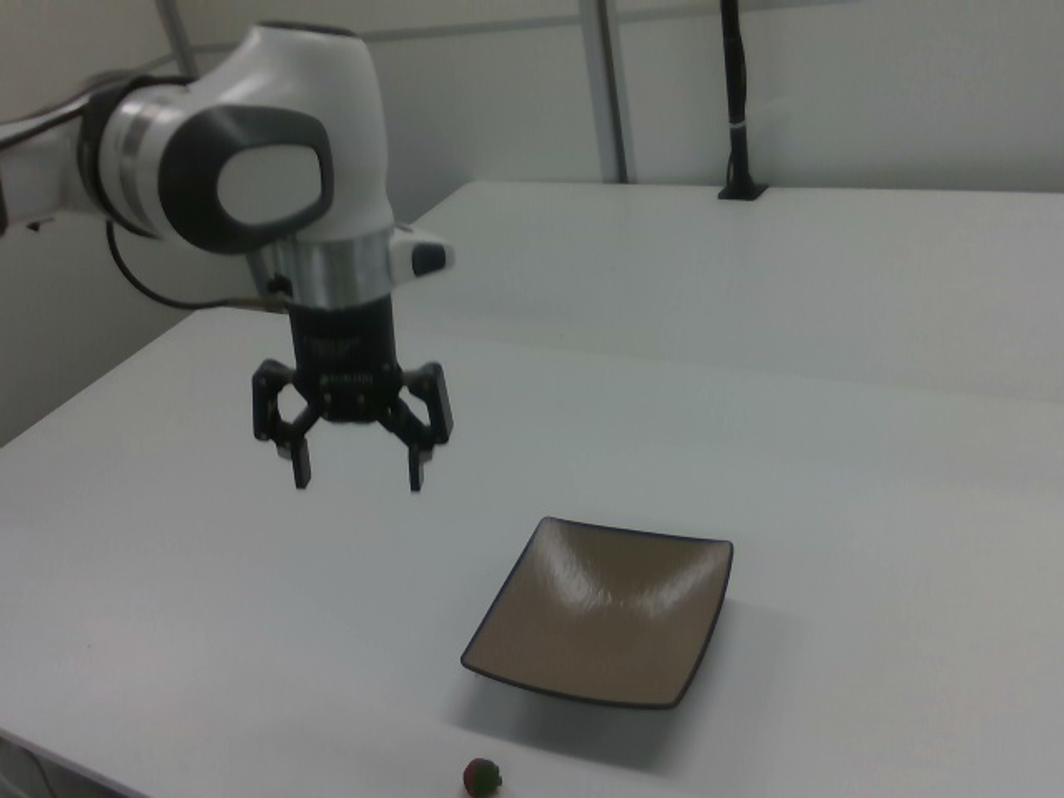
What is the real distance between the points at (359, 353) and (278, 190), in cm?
14.9
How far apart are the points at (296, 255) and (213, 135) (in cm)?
11.8
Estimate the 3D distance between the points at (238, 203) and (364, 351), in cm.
16.1
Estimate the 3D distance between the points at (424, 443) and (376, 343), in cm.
9.5
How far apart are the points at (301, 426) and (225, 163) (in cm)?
24.5
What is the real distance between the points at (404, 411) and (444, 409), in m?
0.031
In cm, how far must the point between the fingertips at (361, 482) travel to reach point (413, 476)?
4.9
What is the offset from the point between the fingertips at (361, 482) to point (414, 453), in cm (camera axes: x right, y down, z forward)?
4.6, -2.6, -3.0
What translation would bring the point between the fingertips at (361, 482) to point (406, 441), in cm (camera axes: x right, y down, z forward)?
4.1, -3.5, -3.5
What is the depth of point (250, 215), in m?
0.606
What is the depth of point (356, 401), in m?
0.757
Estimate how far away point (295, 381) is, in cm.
76.5
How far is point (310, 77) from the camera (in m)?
0.629
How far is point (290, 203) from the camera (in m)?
0.621
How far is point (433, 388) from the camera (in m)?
0.755
